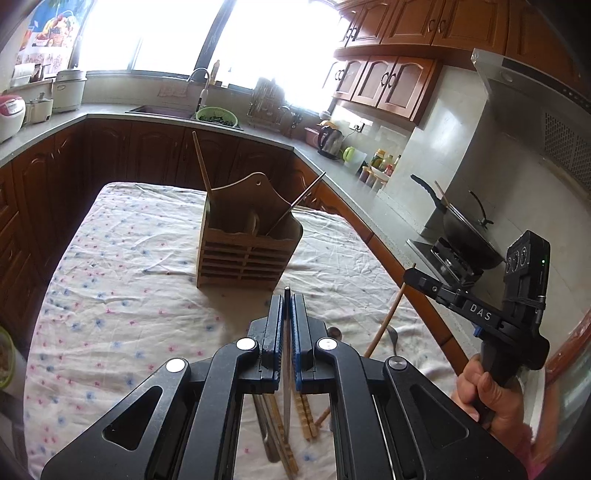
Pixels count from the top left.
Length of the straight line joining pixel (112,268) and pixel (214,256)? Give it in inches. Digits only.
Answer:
7.3
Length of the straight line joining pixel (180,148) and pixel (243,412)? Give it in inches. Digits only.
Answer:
54.9
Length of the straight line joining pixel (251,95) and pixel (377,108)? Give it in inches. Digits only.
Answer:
40.0
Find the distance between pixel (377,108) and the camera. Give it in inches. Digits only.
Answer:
44.0
